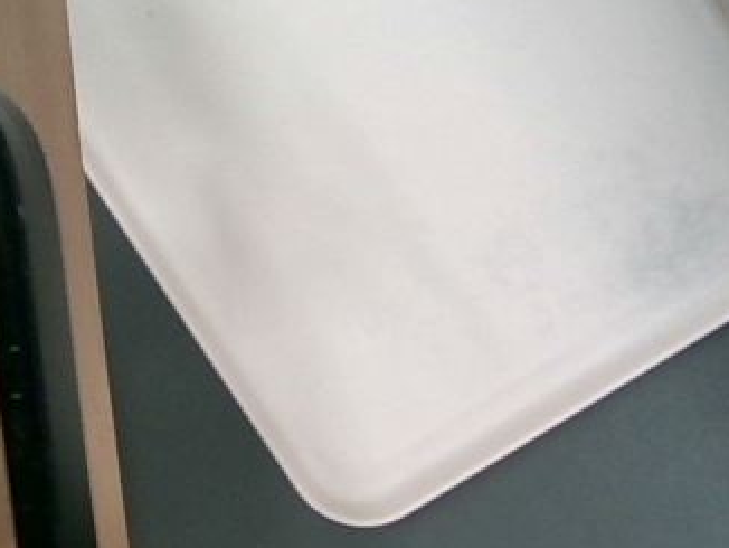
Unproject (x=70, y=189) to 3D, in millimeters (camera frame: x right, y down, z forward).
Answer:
(-77, -22, 230)

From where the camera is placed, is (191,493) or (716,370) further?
(191,493)

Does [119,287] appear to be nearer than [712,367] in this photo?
No

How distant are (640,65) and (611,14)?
25 millimetres

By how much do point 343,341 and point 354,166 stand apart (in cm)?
7.7

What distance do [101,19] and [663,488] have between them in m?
0.322

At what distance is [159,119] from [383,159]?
10.0 cm

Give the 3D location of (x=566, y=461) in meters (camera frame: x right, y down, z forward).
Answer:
(0.090, 0.084, 0.379)

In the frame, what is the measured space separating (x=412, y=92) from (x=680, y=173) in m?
0.119

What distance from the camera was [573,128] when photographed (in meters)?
0.365

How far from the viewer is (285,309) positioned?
0.384 metres

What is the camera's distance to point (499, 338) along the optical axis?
0.376 metres

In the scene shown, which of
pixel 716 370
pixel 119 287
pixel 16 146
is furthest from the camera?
pixel 119 287

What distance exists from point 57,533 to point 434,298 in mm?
271

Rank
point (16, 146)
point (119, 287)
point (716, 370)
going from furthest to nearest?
1. point (119, 287)
2. point (716, 370)
3. point (16, 146)

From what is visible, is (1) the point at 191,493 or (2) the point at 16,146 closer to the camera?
(2) the point at 16,146

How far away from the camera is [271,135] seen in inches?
14.88

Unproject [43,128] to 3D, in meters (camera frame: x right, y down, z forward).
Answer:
(-0.081, -0.037, 0.221)

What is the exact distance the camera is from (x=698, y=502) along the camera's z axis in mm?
375

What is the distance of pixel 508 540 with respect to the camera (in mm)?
386

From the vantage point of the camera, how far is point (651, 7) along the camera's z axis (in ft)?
1.171

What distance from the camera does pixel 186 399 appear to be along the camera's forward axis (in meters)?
0.394

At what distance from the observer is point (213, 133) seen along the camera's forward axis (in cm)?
38.0
